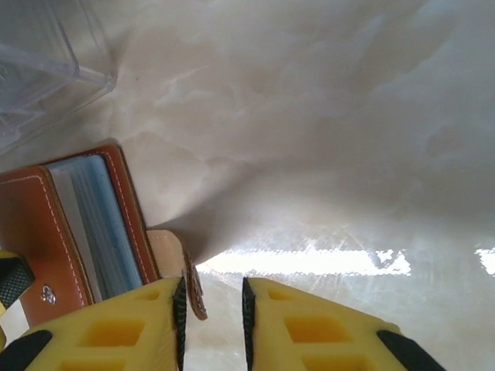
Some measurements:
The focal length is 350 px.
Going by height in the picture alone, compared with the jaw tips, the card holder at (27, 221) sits higher.
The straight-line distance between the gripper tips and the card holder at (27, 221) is 88mm.
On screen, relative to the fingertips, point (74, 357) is lower.
